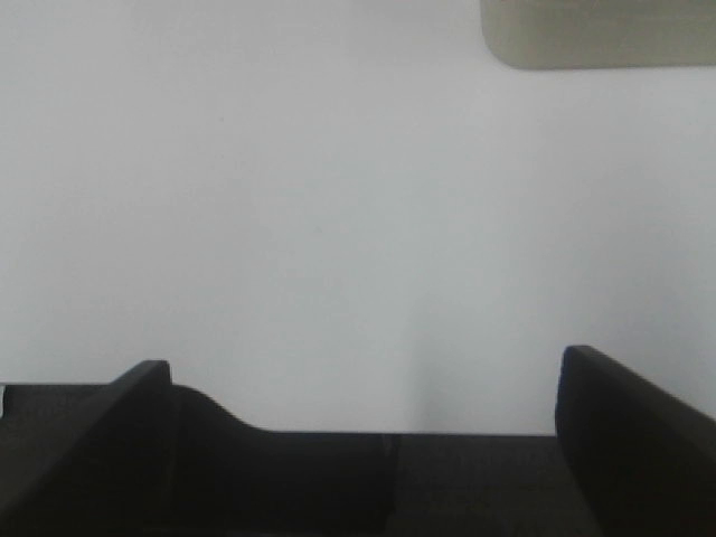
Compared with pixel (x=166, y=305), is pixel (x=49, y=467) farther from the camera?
No
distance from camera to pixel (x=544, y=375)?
Around 30cm.
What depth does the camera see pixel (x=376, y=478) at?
Depth: 29cm.
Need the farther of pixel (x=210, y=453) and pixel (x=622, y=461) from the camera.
Looks like pixel (x=210, y=453).
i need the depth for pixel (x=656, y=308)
Looks like 31cm.
